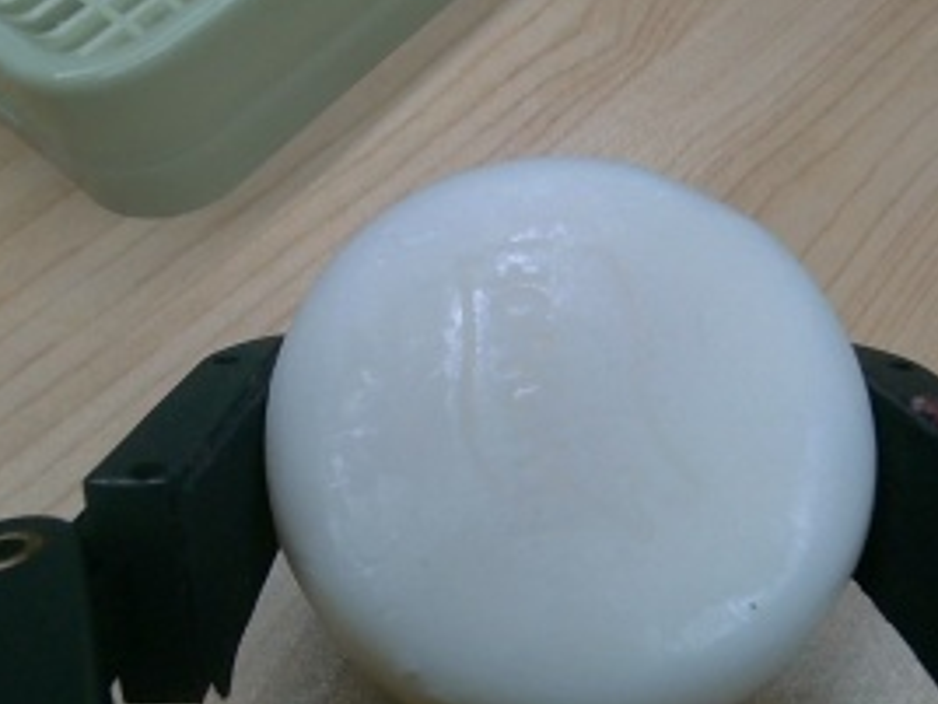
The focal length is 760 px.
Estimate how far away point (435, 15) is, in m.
0.167
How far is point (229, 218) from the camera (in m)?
0.147
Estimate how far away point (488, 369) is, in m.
0.074
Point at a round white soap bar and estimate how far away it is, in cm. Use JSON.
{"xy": [572, 436], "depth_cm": 7.1}
